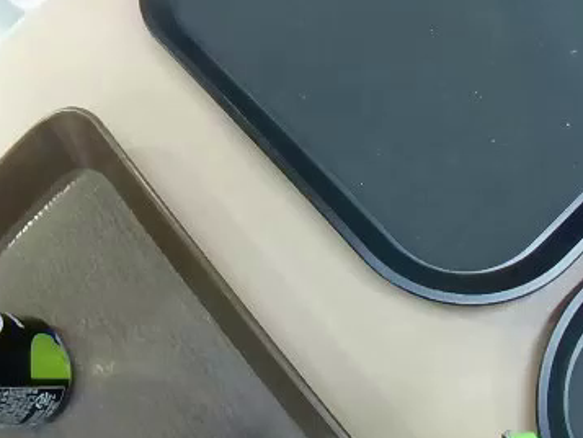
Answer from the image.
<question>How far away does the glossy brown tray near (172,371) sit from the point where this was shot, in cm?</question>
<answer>approx. 24.8 centimetres</answer>
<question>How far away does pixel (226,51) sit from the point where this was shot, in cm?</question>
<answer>approx. 28.2 centimetres</answer>
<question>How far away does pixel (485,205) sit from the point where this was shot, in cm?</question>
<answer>approx. 24.1 centimetres</answer>
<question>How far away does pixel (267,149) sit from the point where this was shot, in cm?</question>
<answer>approx. 26.0 centimetres</answer>
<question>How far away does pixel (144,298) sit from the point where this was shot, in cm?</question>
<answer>approx. 25.9 centimetres</answer>
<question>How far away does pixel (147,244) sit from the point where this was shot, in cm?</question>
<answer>approx. 26.5 centimetres</answer>
